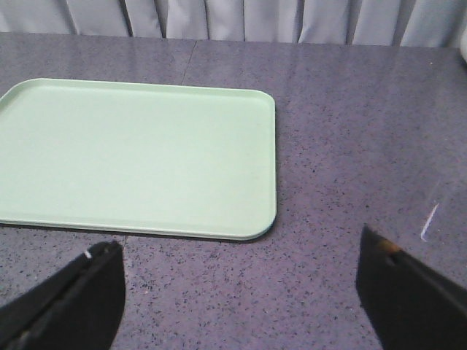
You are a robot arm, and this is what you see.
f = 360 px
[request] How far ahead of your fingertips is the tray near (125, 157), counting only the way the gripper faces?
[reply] Approximately 29.8 cm.
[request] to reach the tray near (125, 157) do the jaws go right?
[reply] nope
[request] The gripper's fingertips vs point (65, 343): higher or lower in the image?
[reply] Higher.
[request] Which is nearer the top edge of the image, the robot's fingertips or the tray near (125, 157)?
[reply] The tray near (125, 157).
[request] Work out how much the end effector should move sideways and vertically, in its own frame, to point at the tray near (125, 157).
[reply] 12.8 cm to the left, then 6.6 cm down.
